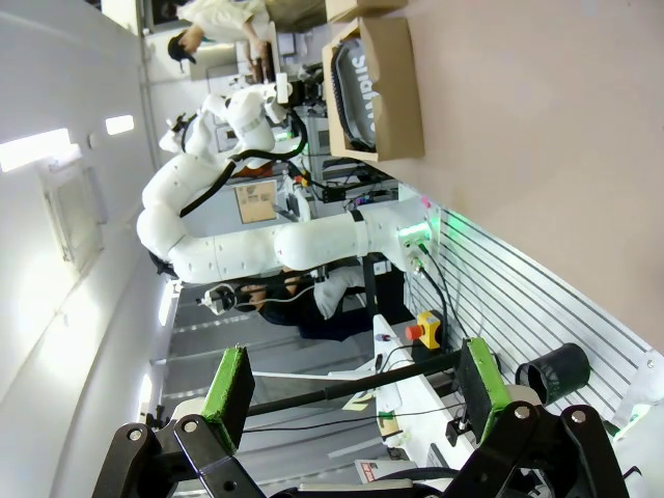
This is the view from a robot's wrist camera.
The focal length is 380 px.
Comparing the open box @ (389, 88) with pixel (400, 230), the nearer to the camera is the open box @ (389, 88).
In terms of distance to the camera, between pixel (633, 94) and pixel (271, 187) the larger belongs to pixel (271, 187).
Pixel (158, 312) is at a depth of 435.0 cm.
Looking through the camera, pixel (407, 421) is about 106.8 cm away.
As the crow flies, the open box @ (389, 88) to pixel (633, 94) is 39.8 cm.
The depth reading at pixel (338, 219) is 91.7 cm.
